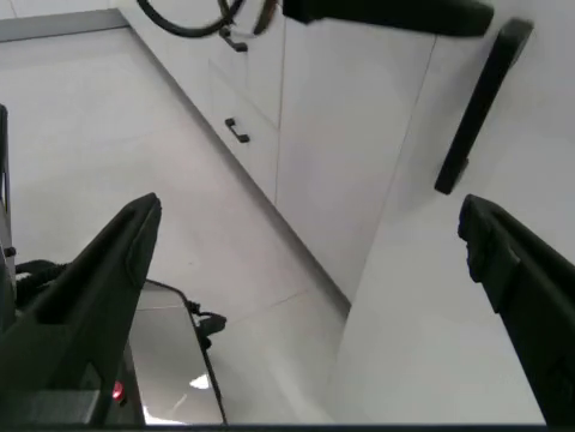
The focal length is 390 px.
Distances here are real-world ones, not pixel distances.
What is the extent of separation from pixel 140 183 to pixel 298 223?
1.781ft

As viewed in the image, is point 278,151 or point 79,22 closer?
point 278,151

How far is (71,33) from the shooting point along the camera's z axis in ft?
5.765

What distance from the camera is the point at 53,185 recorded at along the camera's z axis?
1.097 m

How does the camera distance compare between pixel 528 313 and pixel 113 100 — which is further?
pixel 113 100

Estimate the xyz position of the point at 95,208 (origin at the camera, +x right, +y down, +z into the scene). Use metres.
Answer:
(-0.519, -0.021, 1.047)

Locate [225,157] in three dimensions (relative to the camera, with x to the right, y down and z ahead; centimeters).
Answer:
(-19.2, -18.0, 120.8)

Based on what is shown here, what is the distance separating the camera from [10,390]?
0.198ft

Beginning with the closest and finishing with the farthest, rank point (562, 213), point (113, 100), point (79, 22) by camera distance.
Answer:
1. point (562, 213)
2. point (113, 100)
3. point (79, 22)

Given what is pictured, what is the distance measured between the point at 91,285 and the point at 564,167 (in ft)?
1.170

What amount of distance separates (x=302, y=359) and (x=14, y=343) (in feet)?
2.460

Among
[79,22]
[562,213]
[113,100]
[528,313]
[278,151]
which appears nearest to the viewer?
[528,313]

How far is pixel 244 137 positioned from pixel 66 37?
136.8cm

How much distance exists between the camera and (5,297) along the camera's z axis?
1.204ft

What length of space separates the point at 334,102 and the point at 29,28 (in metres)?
1.727

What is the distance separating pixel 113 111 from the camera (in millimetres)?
1365

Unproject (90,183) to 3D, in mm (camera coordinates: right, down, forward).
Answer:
(-566, -95, 1113)

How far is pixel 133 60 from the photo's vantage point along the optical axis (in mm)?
1625

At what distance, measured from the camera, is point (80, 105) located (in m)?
1.387

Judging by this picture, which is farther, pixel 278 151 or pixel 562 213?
pixel 278 151

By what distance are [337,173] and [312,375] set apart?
15.36 inches

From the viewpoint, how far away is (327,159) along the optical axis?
0.648 meters

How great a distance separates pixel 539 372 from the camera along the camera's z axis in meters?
0.085
